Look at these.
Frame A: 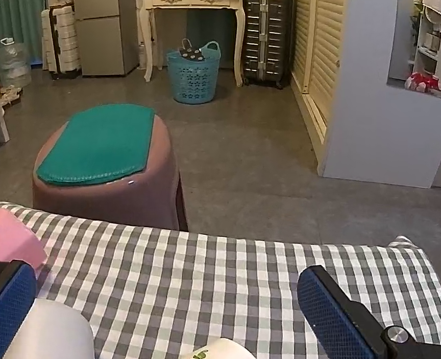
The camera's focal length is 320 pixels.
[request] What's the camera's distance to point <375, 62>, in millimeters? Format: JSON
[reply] {"value_mm": 1014}
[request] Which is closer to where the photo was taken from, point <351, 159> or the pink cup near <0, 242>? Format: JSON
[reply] {"value": "pink cup near <0, 242>"}
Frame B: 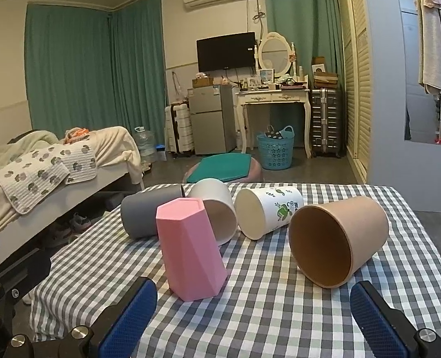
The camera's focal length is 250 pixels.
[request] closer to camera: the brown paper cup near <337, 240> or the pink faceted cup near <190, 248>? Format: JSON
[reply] {"value": "pink faceted cup"}
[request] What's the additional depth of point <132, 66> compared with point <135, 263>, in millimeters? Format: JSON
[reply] {"value_mm": 3070}
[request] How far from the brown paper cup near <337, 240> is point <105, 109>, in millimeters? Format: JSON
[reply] {"value_mm": 3844}
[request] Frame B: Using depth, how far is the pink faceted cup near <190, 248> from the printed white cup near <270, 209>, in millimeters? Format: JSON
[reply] {"value_mm": 128}
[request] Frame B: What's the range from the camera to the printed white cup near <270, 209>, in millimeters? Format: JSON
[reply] {"value_mm": 311}
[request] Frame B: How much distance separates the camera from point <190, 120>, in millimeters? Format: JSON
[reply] {"value_mm": 2893}
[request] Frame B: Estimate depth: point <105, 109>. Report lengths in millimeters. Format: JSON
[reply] {"value_mm": 3429}
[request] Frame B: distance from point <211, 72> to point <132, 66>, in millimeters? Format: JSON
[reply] {"value_mm": 1348}
